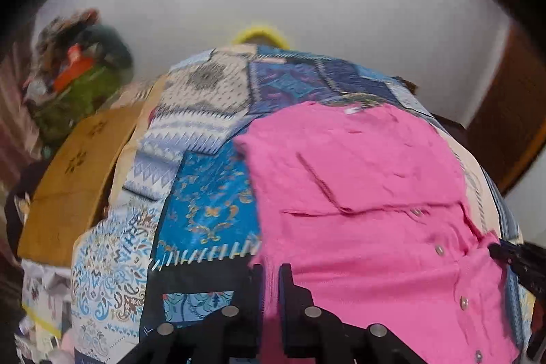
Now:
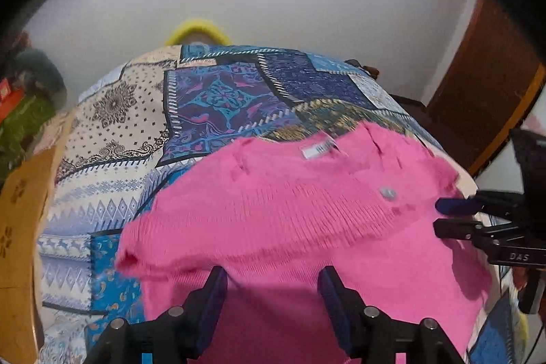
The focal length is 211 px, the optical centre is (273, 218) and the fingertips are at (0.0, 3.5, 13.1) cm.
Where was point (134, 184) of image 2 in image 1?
[221, 129]
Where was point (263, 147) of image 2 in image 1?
[320, 107]
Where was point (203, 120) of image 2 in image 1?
[277, 96]
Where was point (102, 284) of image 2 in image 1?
[183, 184]
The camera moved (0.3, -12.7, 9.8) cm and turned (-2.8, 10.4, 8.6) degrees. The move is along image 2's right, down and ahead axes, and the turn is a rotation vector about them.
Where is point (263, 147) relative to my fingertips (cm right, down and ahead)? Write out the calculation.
In image 1: (320, 107)
Lens distortion: too large to triangulate
Depth by eye ≈ 19.0 cm
Right of the camera ≈ -1.0 cm
Down from the camera ≈ -6.6 cm
From the fingertips = (right, down, depth) - fingertips = (-1.0, -6.6, 19.0) - (0.0, 3.5, 13.1) = (-1.0, -10.1, 5.9) cm
Would the fingertips close on that exact spot? no
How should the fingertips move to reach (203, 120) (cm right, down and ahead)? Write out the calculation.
In image 1: (277, 96)
Lens distortion: too large to triangulate
Depth by eye ≈ 27.7 cm
Right of the camera ≈ -10.4 cm
Down from the camera ≈ -14.6 cm
From the fingertips = (right, down, depth) - fingertips = (-10.4, -14.6, 27.7) - (0.0, 3.5, 13.1) = (-10.4, -18.1, 14.6) cm
Would the fingertips close on that exact spot? no
